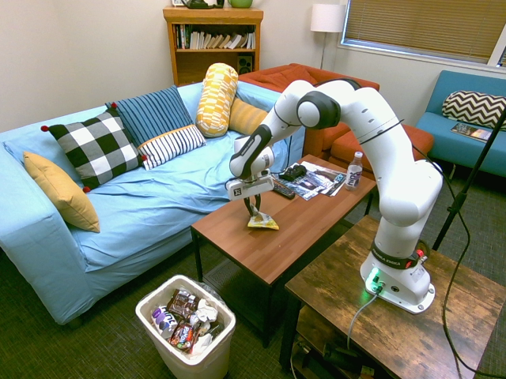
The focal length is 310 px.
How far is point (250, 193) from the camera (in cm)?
130.8
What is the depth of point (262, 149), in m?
1.04
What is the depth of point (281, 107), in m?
0.96
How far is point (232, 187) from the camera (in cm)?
127.0
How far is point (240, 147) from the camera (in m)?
1.21
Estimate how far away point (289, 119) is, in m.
0.96
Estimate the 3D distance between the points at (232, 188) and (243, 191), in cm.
5.5
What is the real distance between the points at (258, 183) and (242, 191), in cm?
7.8
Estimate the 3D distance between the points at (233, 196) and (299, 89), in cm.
54.1
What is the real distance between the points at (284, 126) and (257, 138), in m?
0.10
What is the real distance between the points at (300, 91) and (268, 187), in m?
0.51
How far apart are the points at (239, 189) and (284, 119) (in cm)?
41.8
